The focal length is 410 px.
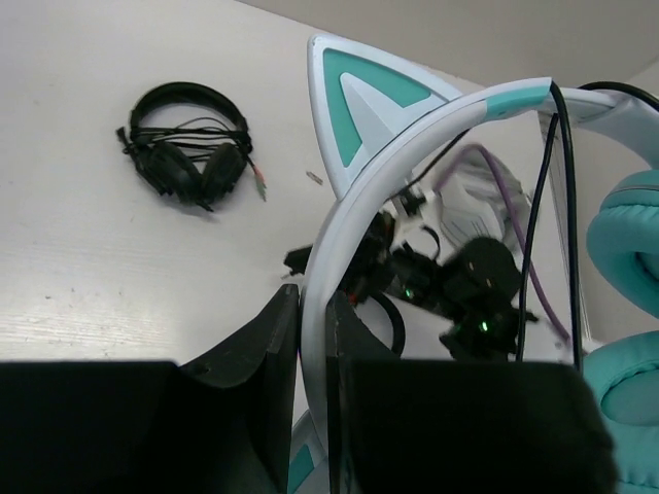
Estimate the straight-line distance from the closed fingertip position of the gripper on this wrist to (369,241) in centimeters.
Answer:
27.3

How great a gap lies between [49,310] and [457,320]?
1.530 ft

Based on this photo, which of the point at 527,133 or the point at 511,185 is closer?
the point at 511,185

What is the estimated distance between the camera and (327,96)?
0.405 ft

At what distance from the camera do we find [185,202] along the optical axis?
0.520 meters

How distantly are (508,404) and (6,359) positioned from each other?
0.557 m

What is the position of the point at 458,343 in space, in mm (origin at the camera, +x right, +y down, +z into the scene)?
(138, 99, 430)

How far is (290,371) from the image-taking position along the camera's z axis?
113mm

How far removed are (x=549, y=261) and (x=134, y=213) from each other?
76.1 cm

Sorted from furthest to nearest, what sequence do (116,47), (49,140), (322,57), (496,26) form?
(496,26) > (116,47) > (49,140) > (322,57)

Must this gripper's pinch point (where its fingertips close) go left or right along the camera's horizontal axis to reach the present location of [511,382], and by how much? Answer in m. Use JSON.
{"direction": "right", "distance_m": 0.021}

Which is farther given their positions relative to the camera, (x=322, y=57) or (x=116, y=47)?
(x=116, y=47)

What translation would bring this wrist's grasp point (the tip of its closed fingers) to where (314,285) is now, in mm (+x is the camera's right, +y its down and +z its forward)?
(1, -6, -21)

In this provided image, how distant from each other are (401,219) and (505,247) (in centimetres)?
10.5

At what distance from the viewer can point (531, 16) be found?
710 mm

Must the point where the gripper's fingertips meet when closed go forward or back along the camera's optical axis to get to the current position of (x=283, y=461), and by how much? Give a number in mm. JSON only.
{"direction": "back", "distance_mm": 49}

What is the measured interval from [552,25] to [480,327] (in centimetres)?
63.1

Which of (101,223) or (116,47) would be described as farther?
(116,47)

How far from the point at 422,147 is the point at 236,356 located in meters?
0.085

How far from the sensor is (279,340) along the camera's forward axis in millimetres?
95

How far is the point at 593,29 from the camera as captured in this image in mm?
735

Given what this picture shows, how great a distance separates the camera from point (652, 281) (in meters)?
0.165

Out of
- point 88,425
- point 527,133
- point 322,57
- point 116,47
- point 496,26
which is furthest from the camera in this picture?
point 527,133

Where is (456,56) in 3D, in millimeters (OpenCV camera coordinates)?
(254, -389, 802)

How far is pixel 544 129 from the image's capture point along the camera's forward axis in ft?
3.075

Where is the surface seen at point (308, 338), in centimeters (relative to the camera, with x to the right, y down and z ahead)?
(-0.7, 2.8, 12.9)

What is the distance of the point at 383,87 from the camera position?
12.6 cm
